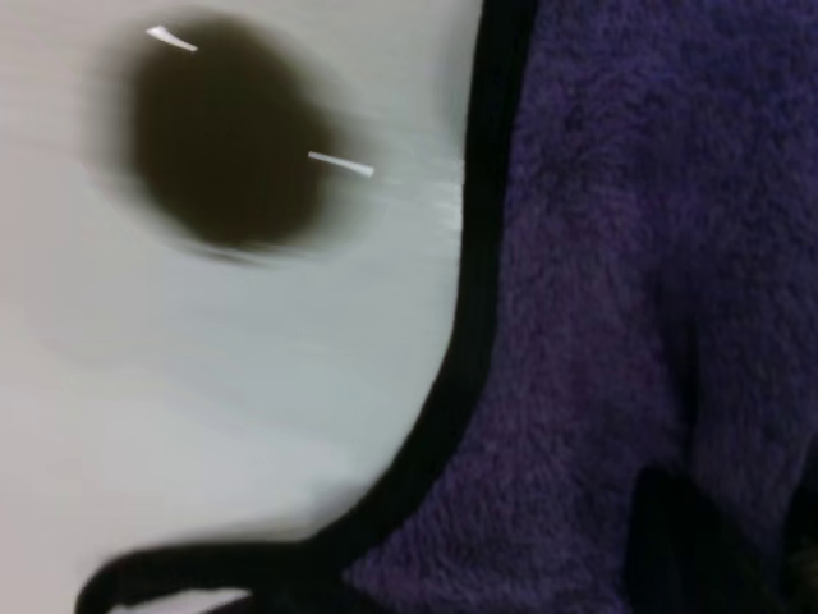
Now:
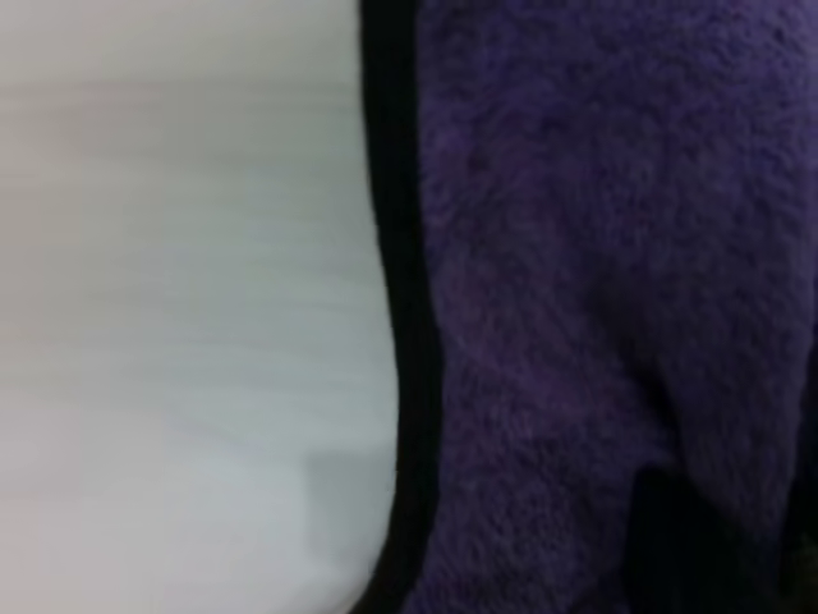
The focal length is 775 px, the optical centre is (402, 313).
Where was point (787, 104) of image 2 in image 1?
out of view
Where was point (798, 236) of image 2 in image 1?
out of view
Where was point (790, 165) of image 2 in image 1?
out of view
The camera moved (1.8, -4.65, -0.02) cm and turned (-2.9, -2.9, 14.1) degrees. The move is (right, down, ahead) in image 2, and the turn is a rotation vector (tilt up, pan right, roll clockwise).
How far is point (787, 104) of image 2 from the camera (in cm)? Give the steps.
In image 1: out of view, so can't triangulate
Estimated depth ≈ 11.3 cm
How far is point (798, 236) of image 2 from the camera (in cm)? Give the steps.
In image 1: out of view, so can't triangulate
Estimated depth ≈ 11.3 cm
